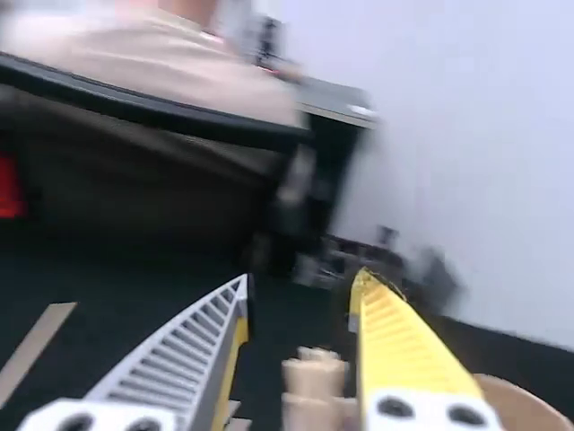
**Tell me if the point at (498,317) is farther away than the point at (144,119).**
Yes.

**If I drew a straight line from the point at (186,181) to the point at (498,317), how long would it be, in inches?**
I get 39.0 in.

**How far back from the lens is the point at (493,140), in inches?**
Depth: 52.5 in.

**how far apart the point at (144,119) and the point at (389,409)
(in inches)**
Approximately 18.2 in.

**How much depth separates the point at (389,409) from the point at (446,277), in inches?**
53.6 in more distance.

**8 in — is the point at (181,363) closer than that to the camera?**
Yes.

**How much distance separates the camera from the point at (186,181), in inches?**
22.5 in.

